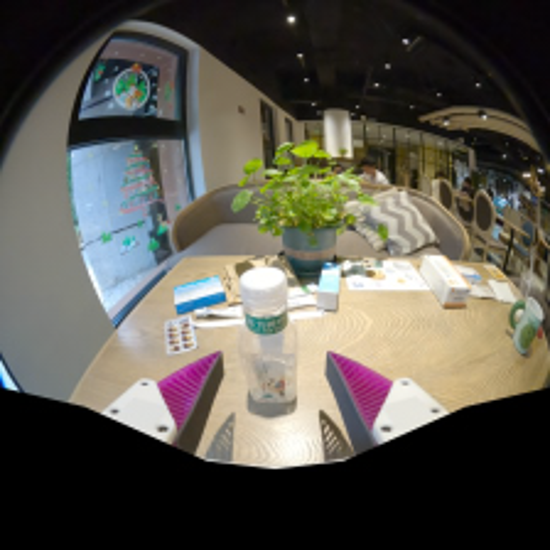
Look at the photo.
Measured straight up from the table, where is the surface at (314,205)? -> Its height is 16.5 centimetres.
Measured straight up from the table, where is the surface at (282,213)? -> Its height is 14.6 centimetres.
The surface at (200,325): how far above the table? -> Its height is 0.0 centimetres.
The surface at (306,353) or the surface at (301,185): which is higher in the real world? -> It's the surface at (301,185).
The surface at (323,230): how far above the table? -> Its height is 11.0 centimetres.
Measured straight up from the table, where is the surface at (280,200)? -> It's 17.2 centimetres up.
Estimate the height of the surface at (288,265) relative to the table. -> It's 3.1 centimetres up.
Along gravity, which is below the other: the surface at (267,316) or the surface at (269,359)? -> The surface at (269,359) is lower.
